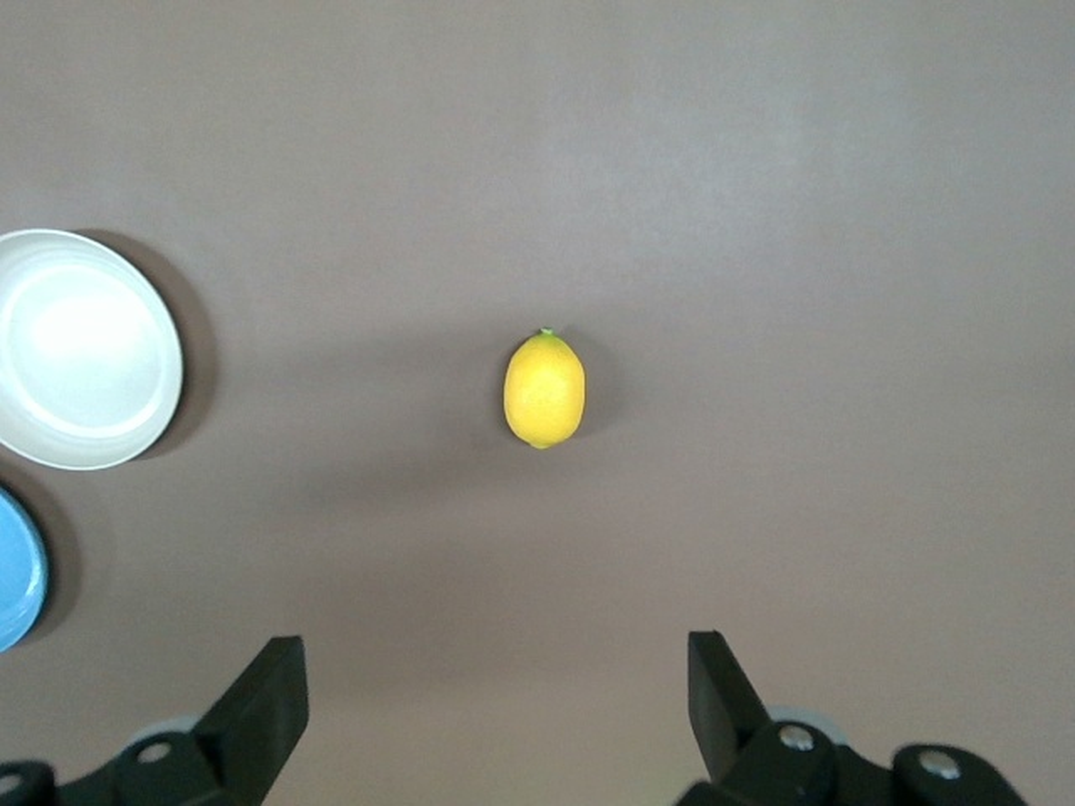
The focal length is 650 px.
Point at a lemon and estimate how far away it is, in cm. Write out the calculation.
Location: (545, 390)
Opposite edges: (544, 329), (544, 449)
Span in pixels = 449 - 329 = 120 px
True span ≈ 9.1 cm
Depth = focal length · true span / span in pixels = 650 · 9.1 / 120 = 49.3 cm
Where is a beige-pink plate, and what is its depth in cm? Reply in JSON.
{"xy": [103, 276], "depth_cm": 51.5}
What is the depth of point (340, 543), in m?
0.571
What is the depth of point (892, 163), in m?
0.481
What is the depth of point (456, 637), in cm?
58.7
